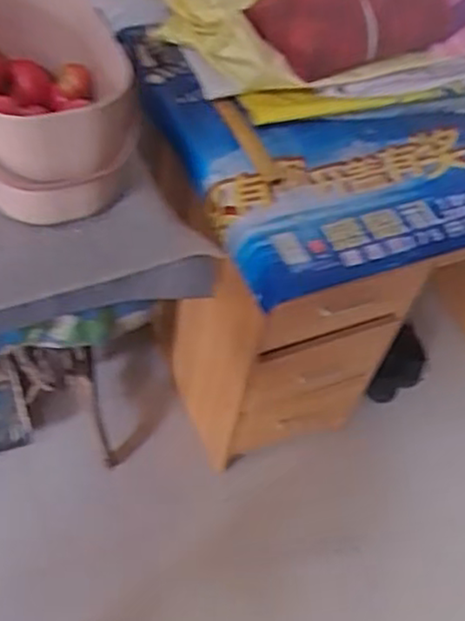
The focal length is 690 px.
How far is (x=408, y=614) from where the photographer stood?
4.483 feet

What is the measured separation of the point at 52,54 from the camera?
0.918m

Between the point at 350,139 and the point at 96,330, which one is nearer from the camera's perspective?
the point at 96,330

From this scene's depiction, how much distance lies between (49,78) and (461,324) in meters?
1.265

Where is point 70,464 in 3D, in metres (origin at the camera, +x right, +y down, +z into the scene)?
(-0.341, 0.325, 1.420)

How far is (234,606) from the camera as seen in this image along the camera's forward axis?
1.352 meters

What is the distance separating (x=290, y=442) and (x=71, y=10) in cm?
96.2

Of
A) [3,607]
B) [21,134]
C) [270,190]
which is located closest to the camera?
[21,134]

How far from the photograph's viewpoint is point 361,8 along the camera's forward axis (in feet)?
3.420

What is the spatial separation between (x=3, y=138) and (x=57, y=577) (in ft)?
3.008

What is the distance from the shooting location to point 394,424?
1.968 m

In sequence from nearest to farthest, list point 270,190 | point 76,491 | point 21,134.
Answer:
point 21,134
point 270,190
point 76,491

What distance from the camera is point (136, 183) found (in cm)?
96.0

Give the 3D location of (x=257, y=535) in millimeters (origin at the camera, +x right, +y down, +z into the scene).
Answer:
(54, 481, 1429)

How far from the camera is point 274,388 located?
1.274 m

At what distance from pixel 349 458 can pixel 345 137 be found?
71.4cm

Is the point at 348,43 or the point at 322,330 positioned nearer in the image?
the point at 348,43

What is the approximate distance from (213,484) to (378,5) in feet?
3.079

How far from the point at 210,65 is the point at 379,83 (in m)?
0.259

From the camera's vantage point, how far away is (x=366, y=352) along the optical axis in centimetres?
132.3

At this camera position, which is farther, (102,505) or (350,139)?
(102,505)

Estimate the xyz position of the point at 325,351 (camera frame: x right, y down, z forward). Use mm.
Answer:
(167, 79, 1253)

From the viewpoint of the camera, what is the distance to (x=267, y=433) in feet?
4.591
